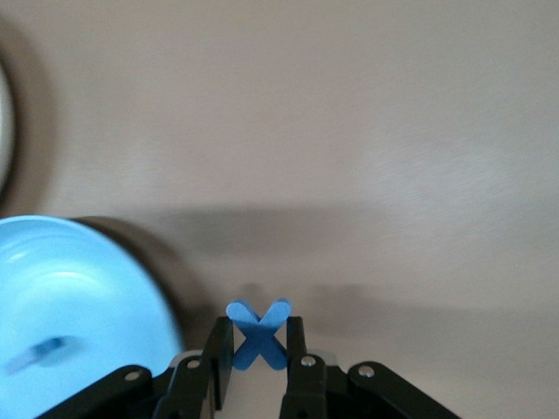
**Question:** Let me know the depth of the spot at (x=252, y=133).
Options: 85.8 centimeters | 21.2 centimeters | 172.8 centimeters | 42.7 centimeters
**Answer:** 21.2 centimeters

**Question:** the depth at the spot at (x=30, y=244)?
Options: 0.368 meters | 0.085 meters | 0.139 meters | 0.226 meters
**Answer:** 0.226 meters

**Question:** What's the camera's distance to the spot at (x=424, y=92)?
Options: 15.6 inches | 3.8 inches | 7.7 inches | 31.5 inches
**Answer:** 7.7 inches

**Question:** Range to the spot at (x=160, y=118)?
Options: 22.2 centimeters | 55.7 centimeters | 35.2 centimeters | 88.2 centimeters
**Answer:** 22.2 centimeters

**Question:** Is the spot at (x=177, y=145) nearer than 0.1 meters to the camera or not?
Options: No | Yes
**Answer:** No

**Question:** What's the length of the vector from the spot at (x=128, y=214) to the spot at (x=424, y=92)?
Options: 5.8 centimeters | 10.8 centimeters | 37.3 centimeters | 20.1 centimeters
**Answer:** 20.1 centimeters

